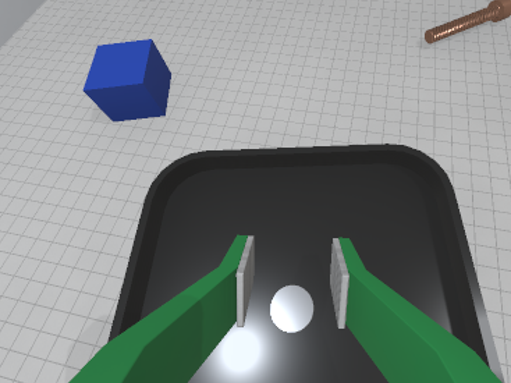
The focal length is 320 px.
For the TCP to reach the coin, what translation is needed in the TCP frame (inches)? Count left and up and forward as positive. (0.0, -1.1, 0.2)
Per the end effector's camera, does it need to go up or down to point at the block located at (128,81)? up
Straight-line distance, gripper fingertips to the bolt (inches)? 8.1
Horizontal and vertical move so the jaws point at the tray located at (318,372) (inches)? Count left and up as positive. (-0.4, -1.9)
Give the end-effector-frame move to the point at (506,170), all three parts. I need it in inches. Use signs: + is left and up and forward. (-4.8, 1.0, 1.9)
